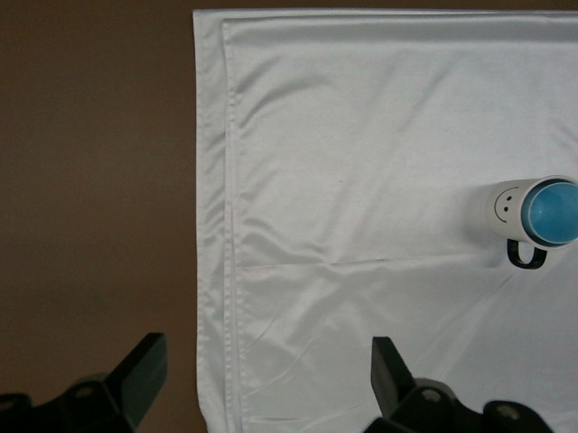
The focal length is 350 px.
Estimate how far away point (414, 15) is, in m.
0.495
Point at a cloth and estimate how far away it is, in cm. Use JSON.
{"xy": [359, 133], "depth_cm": 51.2}
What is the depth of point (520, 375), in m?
0.542
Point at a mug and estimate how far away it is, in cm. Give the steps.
Position in the image: (530, 211)
Endpoints: (531, 179), (531, 268)
Size in pixels = 268 - 179 = 89 px
Physical size: about 12.0 cm
Depth = focal length * physical size / size in pixels = 350 * 12.0 / 89 = 47.2 cm
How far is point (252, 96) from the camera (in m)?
0.507
